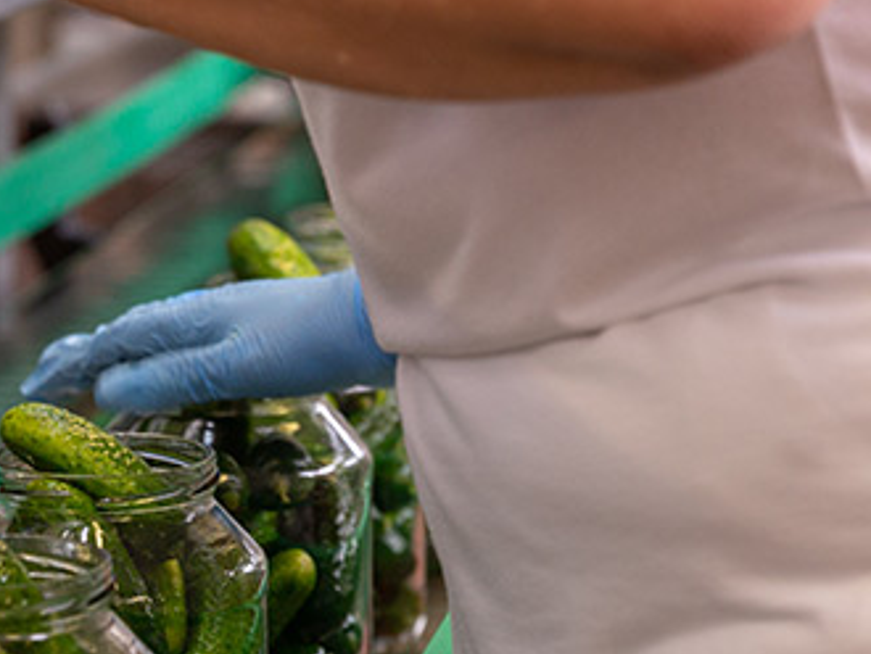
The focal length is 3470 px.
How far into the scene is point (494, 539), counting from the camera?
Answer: In this image, the depth of point (494, 539) is roughly 1.41 m.
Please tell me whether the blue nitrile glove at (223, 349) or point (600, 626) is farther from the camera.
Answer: Looking at the blue nitrile glove at (223, 349) and point (600, 626), the one further back is the blue nitrile glove at (223, 349).
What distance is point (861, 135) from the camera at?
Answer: From the viewpoint of this photo, point (861, 135) is 1.29 m away.
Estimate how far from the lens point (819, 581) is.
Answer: The estimated depth of point (819, 581) from the camera is 1.33 m.
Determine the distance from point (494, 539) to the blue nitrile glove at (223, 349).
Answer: A straight line from point (494, 539) to the blue nitrile glove at (223, 349) would be 0.29 m long.
